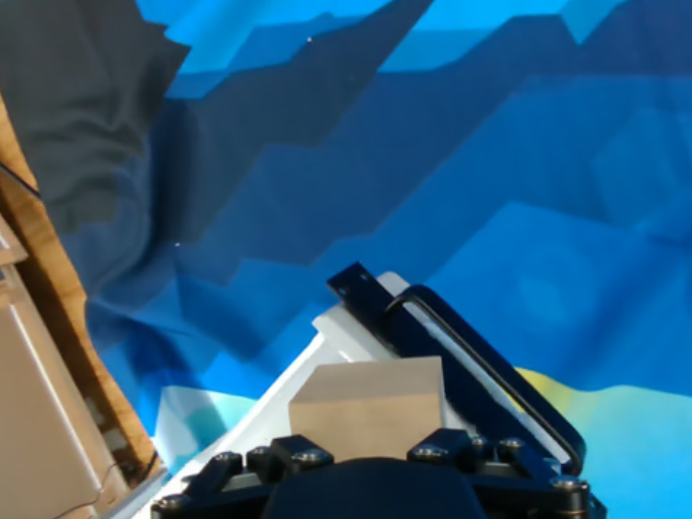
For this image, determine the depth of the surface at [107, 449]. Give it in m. 2.070 m
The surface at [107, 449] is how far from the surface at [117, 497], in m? 0.149 m
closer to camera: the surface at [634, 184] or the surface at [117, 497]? The surface at [634, 184]
